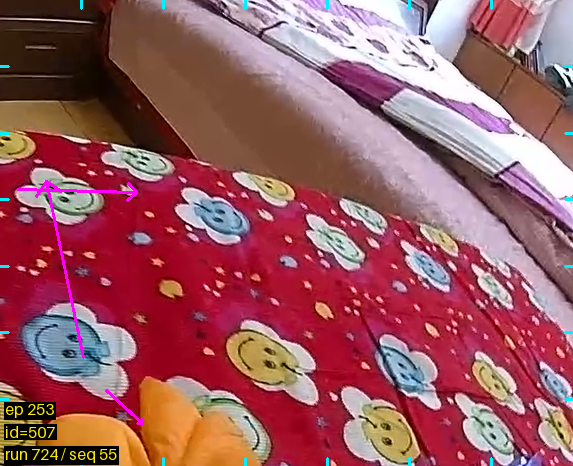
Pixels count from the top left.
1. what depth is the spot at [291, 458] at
16.0 cm
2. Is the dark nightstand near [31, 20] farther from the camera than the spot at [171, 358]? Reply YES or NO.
YES
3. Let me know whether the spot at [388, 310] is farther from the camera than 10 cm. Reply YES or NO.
YES
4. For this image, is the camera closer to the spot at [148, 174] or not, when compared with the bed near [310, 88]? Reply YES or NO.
YES
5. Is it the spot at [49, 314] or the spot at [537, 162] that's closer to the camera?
the spot at [49, 314]
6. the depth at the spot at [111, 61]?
148.4 cm
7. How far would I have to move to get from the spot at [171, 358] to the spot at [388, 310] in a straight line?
13.0 cm
